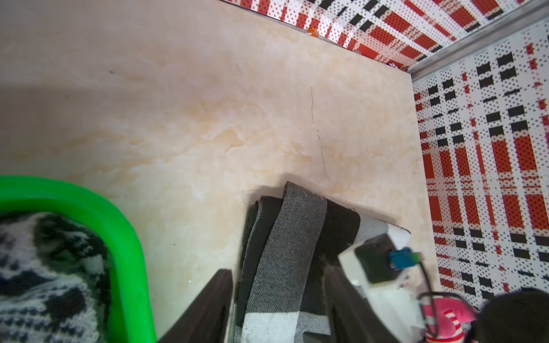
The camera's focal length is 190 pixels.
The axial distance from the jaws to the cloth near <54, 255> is 2.6 cm.
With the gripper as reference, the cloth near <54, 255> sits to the left.
